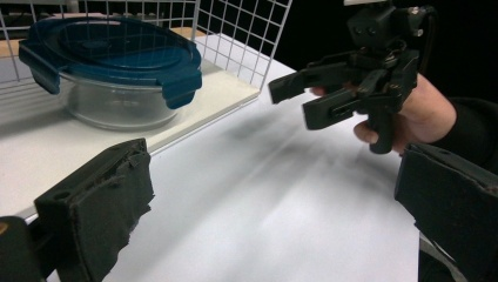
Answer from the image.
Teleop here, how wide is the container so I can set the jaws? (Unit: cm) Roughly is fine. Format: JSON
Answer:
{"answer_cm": 14}
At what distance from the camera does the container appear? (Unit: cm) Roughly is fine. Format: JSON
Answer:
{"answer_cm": 21}
